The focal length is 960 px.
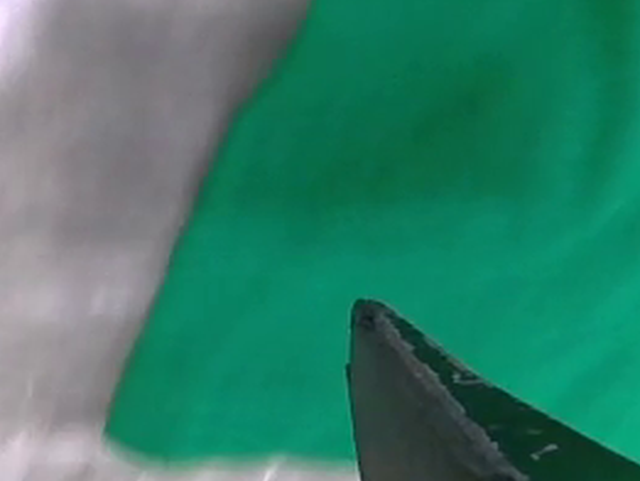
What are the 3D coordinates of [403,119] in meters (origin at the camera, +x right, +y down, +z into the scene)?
(0.015, -0.023, 0.181)

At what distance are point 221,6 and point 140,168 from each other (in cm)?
3.4

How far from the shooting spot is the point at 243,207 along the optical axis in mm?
184

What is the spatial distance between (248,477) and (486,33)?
114 millimetres

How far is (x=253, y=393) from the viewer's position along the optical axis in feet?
0.691

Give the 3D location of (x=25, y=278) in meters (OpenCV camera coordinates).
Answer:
(-0.057, 0.007, 0.181)

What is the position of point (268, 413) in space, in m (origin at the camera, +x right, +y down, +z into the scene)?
(-0.012, 0.038, 0.214)

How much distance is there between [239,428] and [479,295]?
0.197 ft

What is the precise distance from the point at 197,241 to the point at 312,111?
3.4cm

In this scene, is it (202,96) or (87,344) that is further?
(87,344)

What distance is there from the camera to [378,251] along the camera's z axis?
0.196 m

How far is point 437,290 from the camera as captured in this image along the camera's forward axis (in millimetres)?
204

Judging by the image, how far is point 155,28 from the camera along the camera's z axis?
160mm

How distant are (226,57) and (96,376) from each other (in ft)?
0.245

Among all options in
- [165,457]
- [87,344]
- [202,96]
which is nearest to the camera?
[202,96]

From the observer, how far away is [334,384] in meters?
0.213

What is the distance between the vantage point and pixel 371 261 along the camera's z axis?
19.7 cm

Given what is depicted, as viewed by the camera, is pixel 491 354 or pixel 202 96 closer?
pixel 202 96

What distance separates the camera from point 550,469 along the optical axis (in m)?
0.086

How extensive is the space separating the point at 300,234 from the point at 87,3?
62 millimetres

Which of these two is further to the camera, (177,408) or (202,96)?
(177,408)

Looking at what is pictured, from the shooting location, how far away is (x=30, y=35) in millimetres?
155

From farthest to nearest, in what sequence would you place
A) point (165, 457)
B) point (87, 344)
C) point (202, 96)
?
point (165, 457), point (87, 344), point (202, 96)
